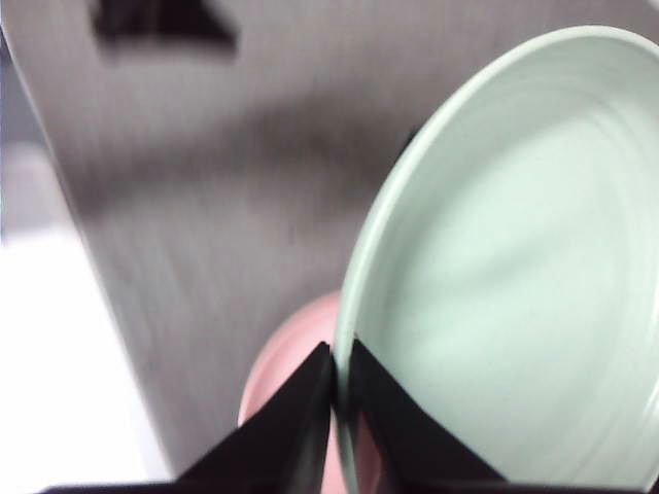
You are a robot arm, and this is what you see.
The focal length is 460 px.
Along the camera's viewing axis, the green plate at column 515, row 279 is 16.1 cm out.
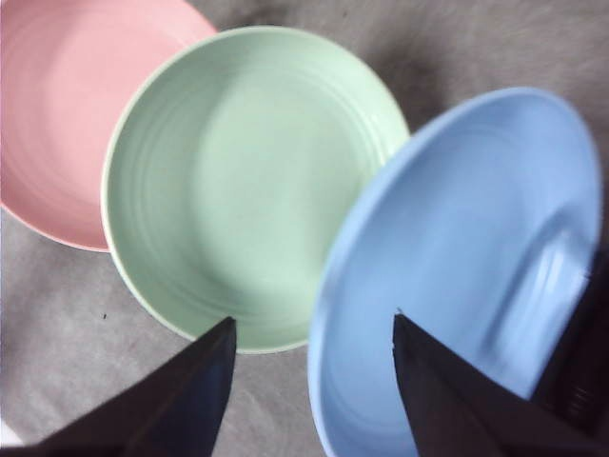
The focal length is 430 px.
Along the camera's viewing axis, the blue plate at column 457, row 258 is 21.5 cm out.
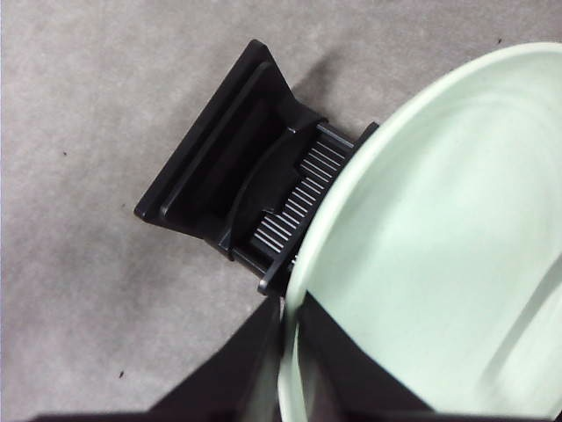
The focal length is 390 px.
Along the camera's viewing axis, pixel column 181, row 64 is 31.2 cm out.
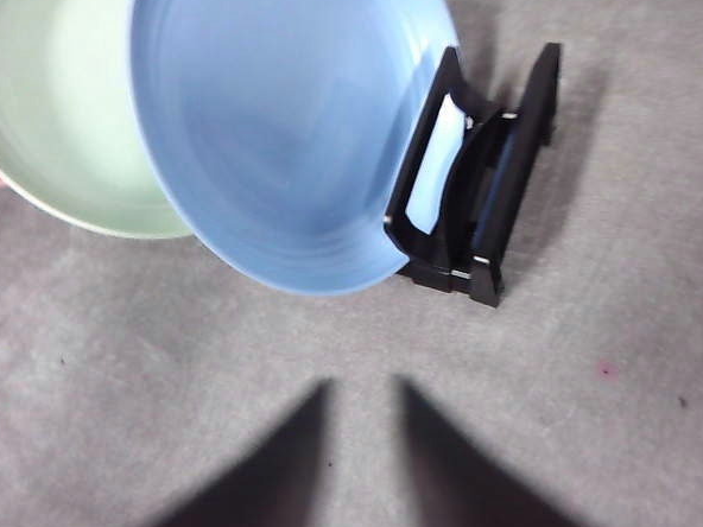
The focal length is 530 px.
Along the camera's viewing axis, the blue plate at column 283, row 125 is 28.0 cm out.
